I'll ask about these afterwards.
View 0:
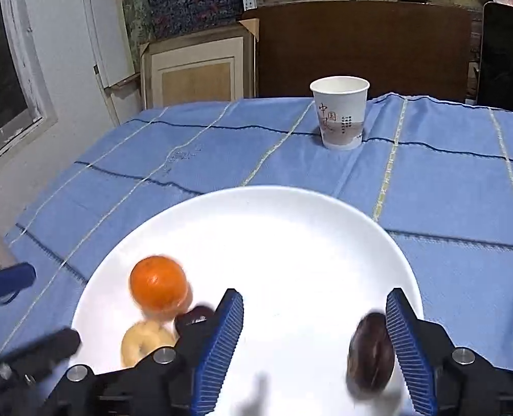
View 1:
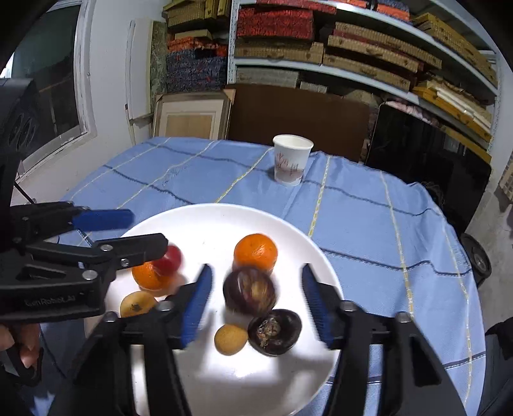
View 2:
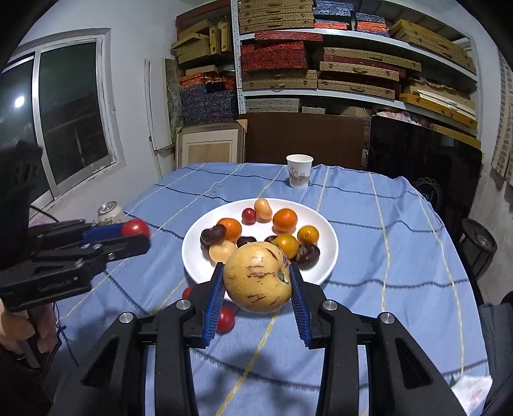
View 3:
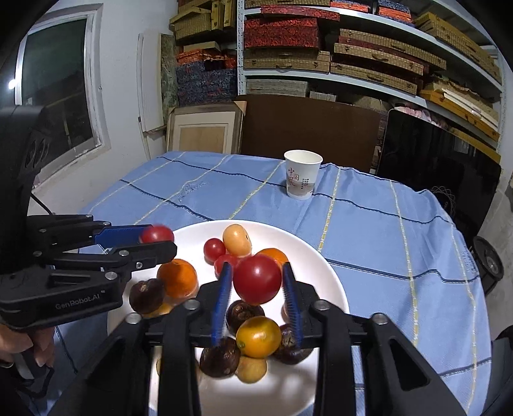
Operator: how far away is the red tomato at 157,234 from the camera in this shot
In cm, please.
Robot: 14.5 centimetres
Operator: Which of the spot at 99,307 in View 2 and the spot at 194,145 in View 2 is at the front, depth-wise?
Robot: the spot at 99,307 in View 2
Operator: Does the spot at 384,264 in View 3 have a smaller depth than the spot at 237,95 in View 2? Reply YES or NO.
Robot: YES
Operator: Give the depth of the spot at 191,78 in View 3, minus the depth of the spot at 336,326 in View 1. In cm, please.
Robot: 112.9 centimetres
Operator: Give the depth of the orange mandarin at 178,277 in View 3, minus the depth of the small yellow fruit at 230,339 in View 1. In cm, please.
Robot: 5.1 centimetres
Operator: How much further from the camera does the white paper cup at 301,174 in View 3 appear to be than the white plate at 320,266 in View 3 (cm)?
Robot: 13.1 centimetres
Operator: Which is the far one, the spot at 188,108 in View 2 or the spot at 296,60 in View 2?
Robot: the spot at 188,108 in View 2
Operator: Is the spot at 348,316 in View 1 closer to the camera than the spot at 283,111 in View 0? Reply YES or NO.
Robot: YES
